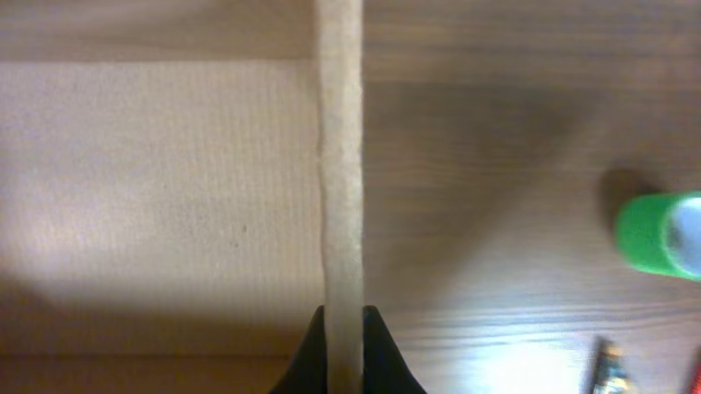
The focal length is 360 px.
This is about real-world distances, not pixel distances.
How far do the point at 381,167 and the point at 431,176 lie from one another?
0.170ft

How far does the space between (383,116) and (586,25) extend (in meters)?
0.27

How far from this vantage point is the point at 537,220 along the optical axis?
1.241 ft

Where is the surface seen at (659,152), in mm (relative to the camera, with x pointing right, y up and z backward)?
(359, 53, -411)

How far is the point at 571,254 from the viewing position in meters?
0.38

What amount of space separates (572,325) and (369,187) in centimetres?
26.6

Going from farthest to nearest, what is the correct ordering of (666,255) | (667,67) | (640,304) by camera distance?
(667,67), (640,304), (666,255)

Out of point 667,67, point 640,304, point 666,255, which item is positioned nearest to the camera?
point 666,255

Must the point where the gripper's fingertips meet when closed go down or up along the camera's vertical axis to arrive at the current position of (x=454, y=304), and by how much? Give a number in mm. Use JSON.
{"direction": "down", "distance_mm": 74}

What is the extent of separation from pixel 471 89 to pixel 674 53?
0.27 meters

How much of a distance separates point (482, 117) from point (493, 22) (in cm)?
10.7

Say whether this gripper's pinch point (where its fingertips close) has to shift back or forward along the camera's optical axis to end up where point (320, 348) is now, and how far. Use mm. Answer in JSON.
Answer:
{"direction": "back", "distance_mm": 26}

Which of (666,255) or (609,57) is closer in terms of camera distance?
(666,255)

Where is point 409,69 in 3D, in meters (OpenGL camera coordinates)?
(0.058, 0.131, -0.362)

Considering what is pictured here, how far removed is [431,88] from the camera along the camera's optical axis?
36.5cm

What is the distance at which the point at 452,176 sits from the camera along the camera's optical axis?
364 millimetres

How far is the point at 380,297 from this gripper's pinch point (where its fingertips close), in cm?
25.7

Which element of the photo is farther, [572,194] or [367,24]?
[572,194]

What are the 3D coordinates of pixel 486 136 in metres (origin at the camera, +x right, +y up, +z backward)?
(0.141, 0.065, -0.373)

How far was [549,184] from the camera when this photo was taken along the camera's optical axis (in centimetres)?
38.3

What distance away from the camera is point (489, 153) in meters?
0.37

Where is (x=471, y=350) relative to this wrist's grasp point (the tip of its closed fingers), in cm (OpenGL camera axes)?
(12.1, -12.1, -26.2)

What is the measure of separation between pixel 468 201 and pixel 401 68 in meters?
0.15

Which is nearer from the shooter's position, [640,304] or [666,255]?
[666,255]

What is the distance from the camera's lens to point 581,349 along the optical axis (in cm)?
37.9

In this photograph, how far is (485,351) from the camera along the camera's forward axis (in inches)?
14.16

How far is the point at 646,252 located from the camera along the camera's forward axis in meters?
0.37
